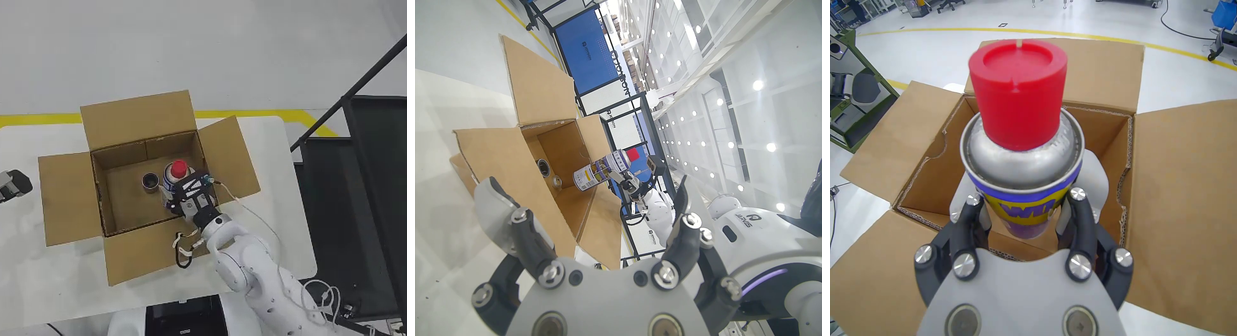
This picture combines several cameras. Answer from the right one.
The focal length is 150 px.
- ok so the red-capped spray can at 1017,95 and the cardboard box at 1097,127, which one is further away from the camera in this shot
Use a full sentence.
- Between the red-capped spray can at 1017,95 and the cardboard box at 1097,127, the object deeper in the scene is the cardboard box.
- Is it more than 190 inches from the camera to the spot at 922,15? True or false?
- False
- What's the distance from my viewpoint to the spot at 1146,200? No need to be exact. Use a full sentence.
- The spot at 1146,200 appears at a camera distance of 6 inches.
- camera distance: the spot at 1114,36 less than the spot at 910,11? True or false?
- True
